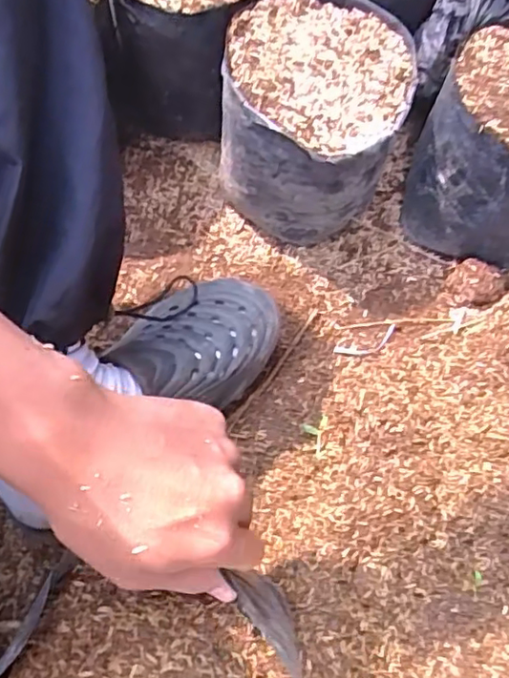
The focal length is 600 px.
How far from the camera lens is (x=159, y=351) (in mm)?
472

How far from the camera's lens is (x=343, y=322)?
574 millimetres

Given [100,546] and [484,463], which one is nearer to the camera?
[100,546]

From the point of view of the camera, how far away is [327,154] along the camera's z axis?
0.483 metres

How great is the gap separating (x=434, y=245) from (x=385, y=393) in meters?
0.185

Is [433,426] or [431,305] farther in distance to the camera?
[431,305]

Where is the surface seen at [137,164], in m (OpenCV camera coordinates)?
(-0.122, -0.182, 0.637)

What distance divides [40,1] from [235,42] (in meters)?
0.221

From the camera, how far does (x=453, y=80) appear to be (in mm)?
504

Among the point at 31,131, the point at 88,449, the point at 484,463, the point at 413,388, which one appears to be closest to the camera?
the point at 88,449

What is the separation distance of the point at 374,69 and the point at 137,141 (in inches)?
10.56

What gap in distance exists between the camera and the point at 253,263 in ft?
1.987

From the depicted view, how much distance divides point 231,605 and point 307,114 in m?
0.371

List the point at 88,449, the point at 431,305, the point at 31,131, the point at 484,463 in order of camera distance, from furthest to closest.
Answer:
the point at 431,305
the point at 484,463
the point at 31,131
the point at 88,449

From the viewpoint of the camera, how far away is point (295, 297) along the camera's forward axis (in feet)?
1.931

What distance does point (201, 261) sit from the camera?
1.977ft

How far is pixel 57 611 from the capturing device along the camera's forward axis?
33.6 cm

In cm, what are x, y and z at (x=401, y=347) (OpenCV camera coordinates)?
(13.9, 0.8, 55.7)

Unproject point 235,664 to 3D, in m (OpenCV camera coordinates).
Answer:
(-0.010, 0.175, 0.317)

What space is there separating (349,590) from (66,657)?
0.716 feet

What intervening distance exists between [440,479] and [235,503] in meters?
0.221

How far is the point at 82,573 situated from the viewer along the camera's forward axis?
13.69 inches

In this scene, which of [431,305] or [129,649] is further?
[431,305]
